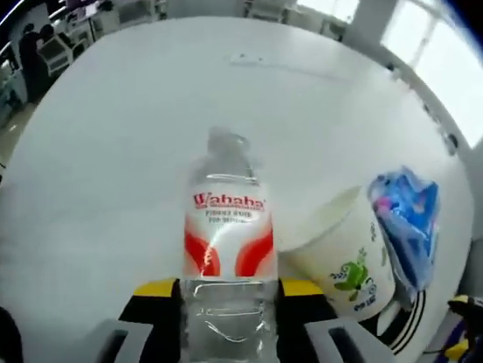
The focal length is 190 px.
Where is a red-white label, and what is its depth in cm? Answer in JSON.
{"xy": [227, 228], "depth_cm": 9.1}
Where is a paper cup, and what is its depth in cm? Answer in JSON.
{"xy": [340, 252], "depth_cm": 8.4}
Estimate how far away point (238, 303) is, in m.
0.076
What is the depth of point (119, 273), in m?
0.125
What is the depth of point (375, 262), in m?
0.079
